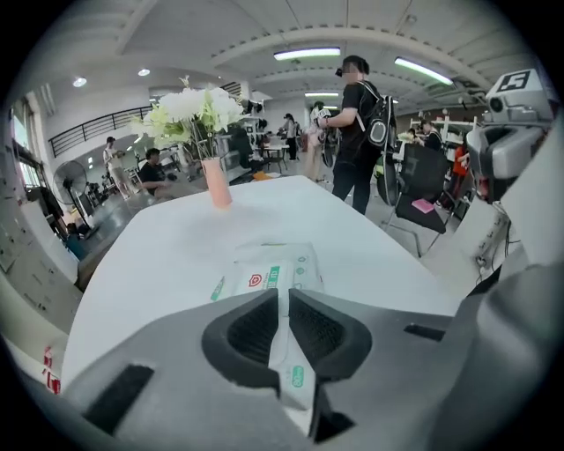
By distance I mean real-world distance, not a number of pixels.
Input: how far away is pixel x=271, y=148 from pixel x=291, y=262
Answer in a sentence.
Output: The Euclidean distance from pixel x=291, y=262 to pixel x=271, y=148 measures 3.22 meters.
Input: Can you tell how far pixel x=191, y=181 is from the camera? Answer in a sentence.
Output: Measured from the camera, pixel x=191, y=181 is 2.26 meters away.
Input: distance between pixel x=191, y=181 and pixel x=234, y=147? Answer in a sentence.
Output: Pixel x=234, y=147 lies at a distance from pixel x=191, y=181 of about 1.12 meters.
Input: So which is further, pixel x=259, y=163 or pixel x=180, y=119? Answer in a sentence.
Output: Between pixel x=259, y=163 and pixel x=180, y=119, the object deeper in the scene is pixel x=259, y=163.
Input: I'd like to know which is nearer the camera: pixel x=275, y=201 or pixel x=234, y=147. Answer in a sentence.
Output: Depth-wise, of pixel x=275, y=201 and pixel x=234, y=147, the nearer is pixel x=275, y=201.
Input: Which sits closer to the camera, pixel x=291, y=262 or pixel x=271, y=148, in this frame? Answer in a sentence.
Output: Weighing pixel x=291, y=262 against pixel x=271, y=148 for camera distance, the nearer is pixel x=291, y=262.
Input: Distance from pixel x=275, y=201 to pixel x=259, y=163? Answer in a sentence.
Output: The 3D distance between pixel x=259, y=163 and pixel x=275, y=201 comes to 2.67 meters.
